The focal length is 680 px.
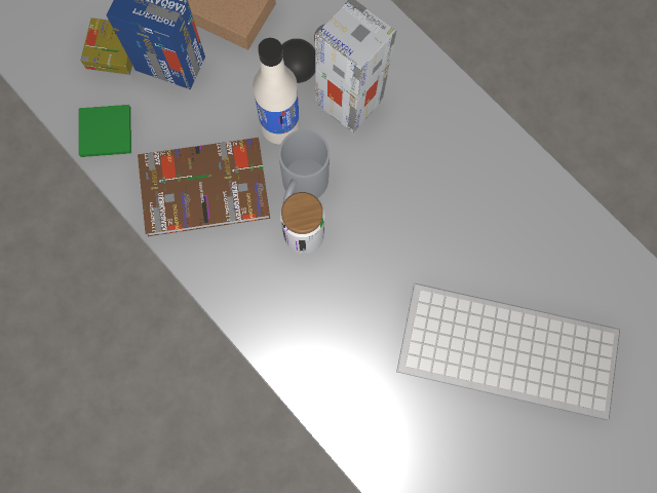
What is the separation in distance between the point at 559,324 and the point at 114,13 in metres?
0.76

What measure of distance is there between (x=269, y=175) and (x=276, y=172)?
1.2 centimetres

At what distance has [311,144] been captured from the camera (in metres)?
0.98

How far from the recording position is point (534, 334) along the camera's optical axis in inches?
38.21

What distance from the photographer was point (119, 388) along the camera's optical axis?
71.74 inches

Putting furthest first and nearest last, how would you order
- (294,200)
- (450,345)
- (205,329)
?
(205,329) > (450,345) > (294,200)

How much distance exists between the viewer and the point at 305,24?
3.609 feet

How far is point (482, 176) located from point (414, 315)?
0.806ft

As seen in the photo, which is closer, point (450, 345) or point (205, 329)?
point (450, 345)

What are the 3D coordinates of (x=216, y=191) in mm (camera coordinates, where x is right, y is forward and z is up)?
(-167, 1014, 82)

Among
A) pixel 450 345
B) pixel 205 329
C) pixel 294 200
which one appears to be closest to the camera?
pixel 294 200

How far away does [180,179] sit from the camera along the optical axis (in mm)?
1018

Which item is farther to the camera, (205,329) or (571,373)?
(205,329)

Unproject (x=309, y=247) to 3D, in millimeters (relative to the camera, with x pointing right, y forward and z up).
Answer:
(-27, 967, -1)

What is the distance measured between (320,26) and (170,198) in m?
0.35

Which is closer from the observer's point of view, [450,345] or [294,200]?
[294,200]

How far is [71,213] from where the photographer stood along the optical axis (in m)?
1.94

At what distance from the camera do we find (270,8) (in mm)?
1093

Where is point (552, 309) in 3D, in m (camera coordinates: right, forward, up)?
(0.328, 0.994, -0.092)

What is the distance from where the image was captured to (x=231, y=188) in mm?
1015

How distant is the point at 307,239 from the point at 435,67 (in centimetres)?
37.7

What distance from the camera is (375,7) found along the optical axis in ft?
3.64

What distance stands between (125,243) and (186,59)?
3.338ft
